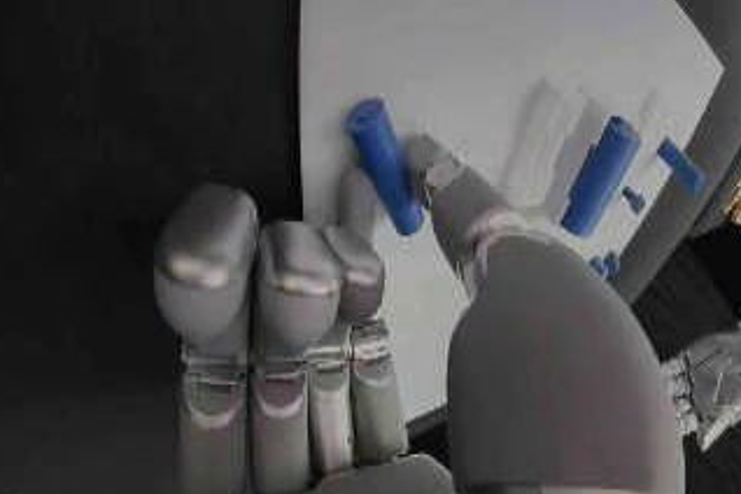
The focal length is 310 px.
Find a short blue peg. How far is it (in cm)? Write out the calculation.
Location: (385, 166)
Edges: (358, 104), (411, 233)
Apparent size = √((411 − 358)² + (233 − 104)²) = 139 px
True size ≈ 5.2 cm
Depth = focal length × true size ÷ apparent size = 310 × 5.2 ÷ 139 = 11.6 cm
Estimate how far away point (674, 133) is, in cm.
22.5
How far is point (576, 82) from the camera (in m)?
0.143
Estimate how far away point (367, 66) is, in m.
0.098
